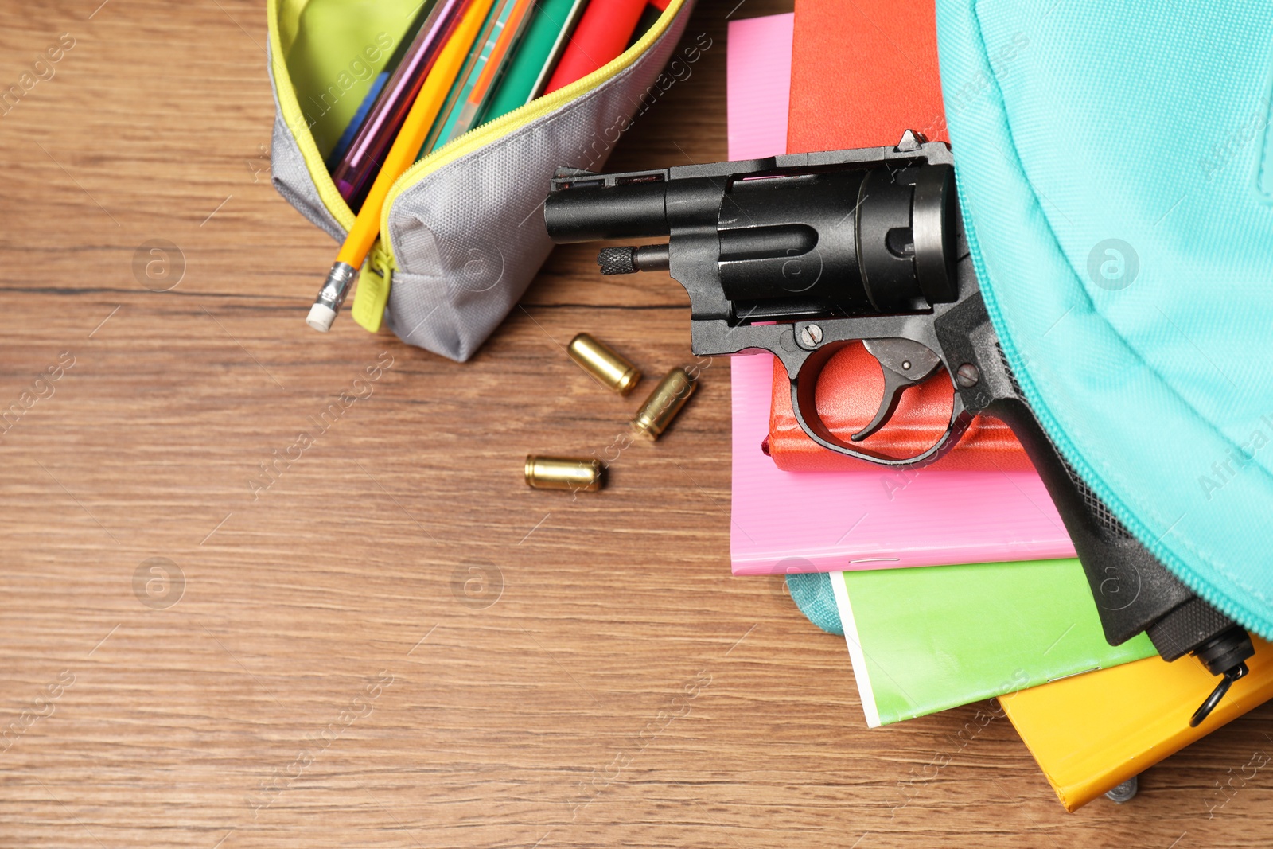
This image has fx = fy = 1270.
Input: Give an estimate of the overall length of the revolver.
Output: 21.2 cm.
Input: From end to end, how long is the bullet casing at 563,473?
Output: 2.3 cm.
